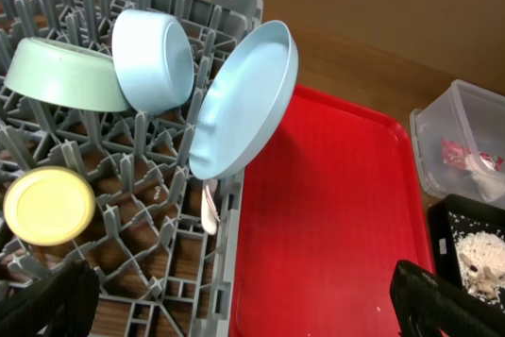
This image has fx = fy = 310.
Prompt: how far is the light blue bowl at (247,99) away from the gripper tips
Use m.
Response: 0.289 m

